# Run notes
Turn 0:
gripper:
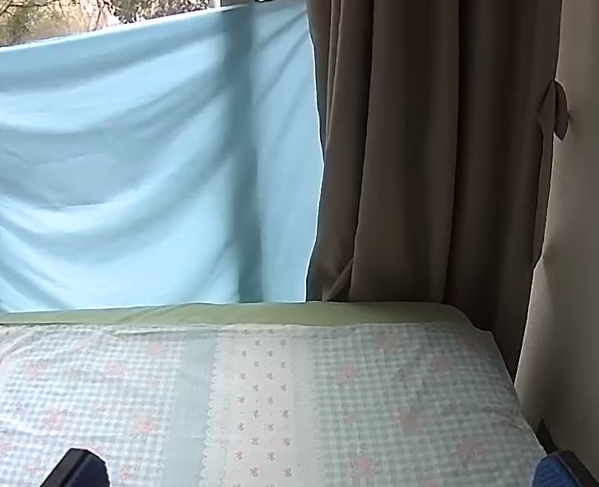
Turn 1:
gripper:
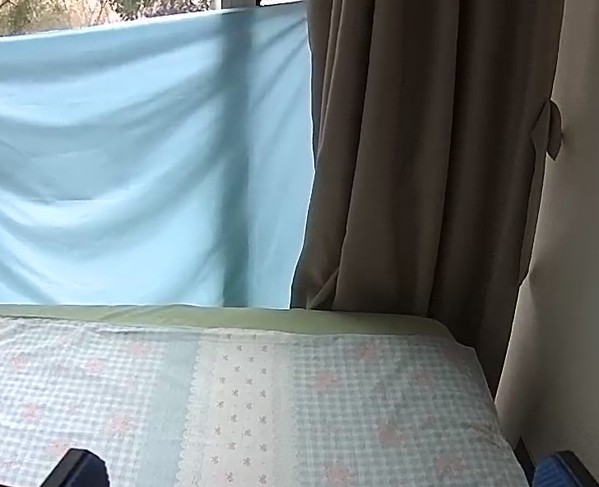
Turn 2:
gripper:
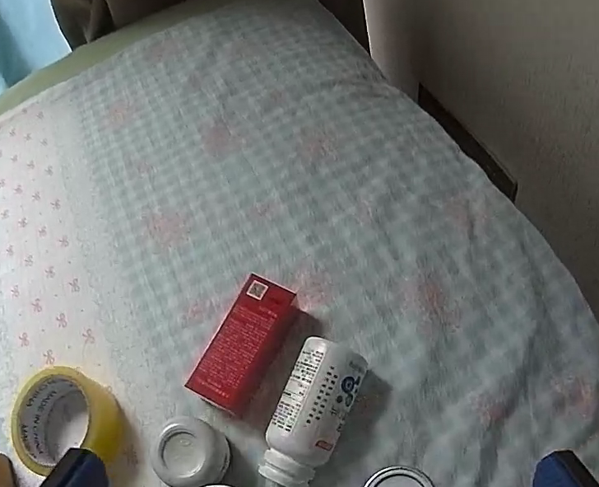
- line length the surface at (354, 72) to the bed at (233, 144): 17.1 cm.
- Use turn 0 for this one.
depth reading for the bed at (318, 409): 77.6 cm.
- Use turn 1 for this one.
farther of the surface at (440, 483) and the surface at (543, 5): The surface at (543, 5).
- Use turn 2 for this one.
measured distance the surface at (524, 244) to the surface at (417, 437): 19.3 cm.
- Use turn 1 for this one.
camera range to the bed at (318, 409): 78.8 cm.
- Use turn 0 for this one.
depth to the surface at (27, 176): 114.4 cm.
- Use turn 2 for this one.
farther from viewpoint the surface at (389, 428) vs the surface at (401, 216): The surface at (401, 216).
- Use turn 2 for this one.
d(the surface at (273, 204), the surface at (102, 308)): 18.8 cm.
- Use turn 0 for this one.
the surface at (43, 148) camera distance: 112.0 cm.
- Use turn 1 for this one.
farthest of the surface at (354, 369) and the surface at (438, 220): The surface at (438, 220).
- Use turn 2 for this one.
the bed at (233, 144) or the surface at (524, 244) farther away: The bed at (233, 144).
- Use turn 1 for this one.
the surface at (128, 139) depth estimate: 111.9 cm.
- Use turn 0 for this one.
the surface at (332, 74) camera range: 88.9 cm.
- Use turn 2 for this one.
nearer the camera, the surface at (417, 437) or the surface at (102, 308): The surface at (417, 437).
